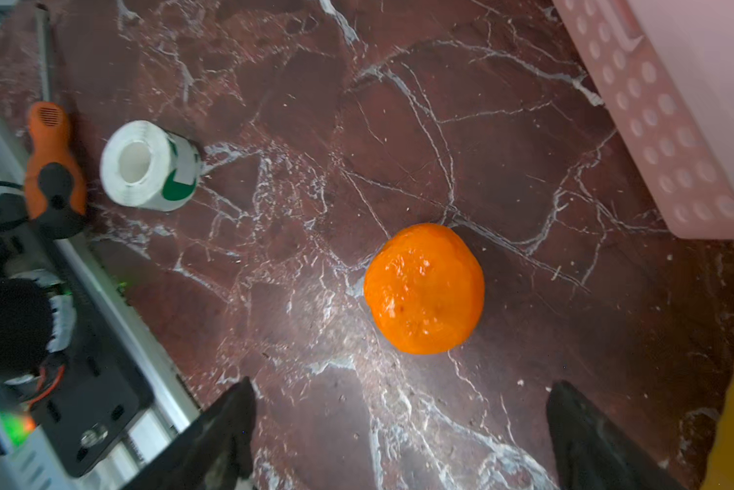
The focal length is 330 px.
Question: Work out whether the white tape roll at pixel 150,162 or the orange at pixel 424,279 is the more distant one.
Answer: The white tape roll is more distant.

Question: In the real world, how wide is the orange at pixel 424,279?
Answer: Best guess: 0.059 metres.

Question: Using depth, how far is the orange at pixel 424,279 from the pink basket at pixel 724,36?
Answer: Roughly 0.210 metres.

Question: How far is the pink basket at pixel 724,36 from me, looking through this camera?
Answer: Close to 0.184 metres.

